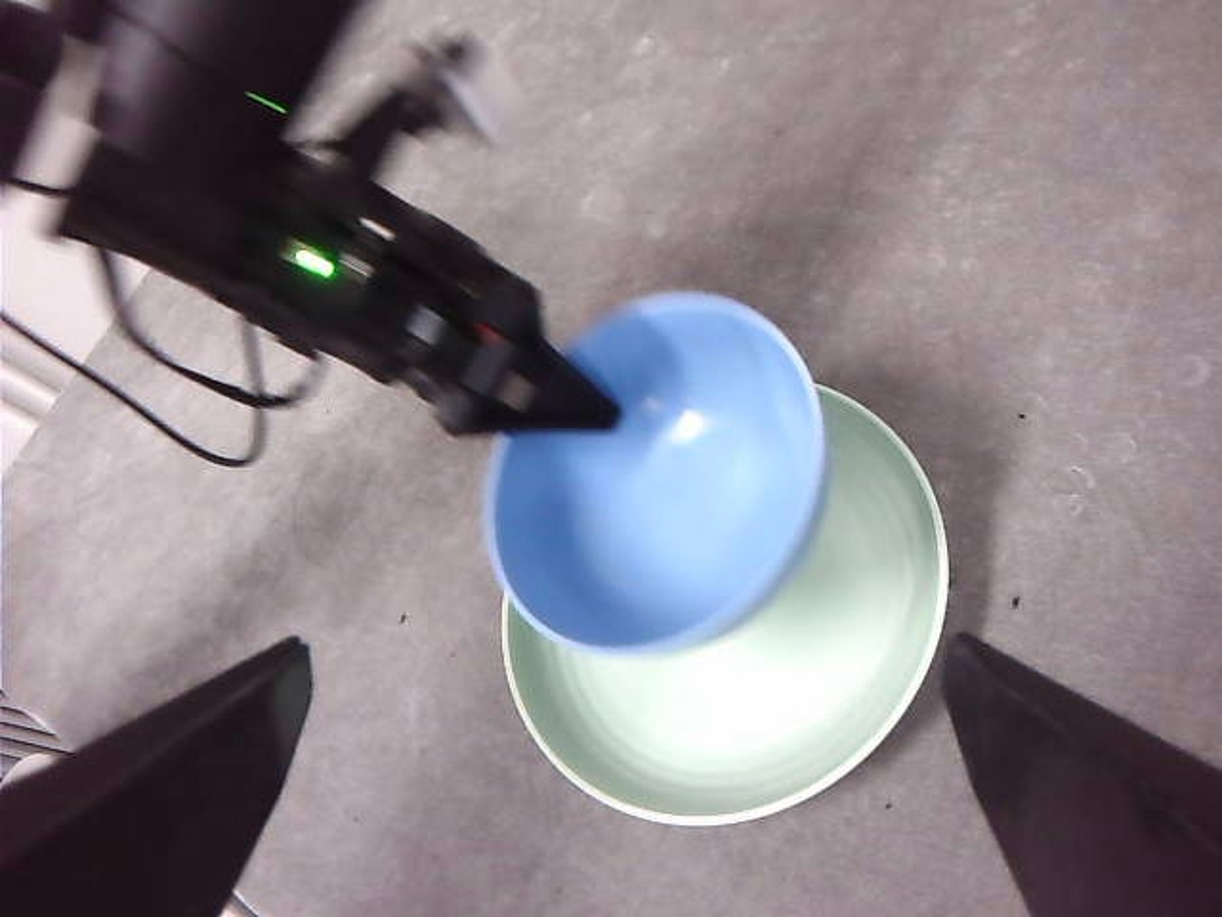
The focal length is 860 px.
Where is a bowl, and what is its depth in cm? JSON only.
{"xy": [659, 469], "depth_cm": 35.8}
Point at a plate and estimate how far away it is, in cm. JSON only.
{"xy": [764, 709], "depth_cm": 35.1}
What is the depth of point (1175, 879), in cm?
7.7
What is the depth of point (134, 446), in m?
0.655
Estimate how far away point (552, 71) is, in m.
0.651
